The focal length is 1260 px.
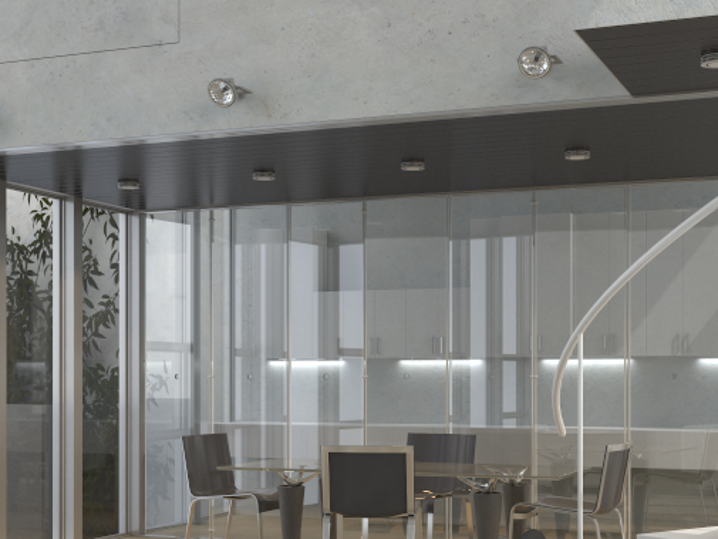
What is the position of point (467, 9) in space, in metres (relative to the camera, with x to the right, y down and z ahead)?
(0.56, -1.33, 6.64)

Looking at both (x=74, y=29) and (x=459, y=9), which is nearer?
(x=459, y=9)

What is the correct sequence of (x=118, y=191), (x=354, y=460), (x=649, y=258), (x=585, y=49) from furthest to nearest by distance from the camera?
(x=118, y=191)
(x=354, y=460)
(x=585, y=49)
(x=649, y=258)

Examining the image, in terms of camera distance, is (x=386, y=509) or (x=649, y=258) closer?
(x=649, y=258)

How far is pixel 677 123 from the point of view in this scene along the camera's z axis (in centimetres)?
693

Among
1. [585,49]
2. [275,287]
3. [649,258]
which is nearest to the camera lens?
[649,258]

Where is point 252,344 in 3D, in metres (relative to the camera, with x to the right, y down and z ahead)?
(-0.85, 0.60, 10.05)

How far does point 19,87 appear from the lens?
7692mm

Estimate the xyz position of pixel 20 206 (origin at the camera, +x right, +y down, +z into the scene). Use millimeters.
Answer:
(-2464, -450, 9261)

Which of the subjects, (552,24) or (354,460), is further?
(354,460)

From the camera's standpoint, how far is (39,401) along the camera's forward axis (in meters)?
9.34

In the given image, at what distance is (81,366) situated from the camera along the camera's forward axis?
9.67m

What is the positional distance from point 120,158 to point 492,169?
2430mm

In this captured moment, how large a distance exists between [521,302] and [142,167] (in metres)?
2.88

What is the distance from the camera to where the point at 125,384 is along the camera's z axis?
1042 cm

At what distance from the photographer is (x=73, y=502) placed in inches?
373

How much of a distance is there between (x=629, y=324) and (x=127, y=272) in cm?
417

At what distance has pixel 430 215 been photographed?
9.58 metres

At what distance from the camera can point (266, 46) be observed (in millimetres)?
7068

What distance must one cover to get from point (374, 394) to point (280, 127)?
3.17m

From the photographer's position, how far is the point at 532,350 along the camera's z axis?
9.14m

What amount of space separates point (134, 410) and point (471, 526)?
3.28 metres

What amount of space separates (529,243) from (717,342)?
4.95 feet
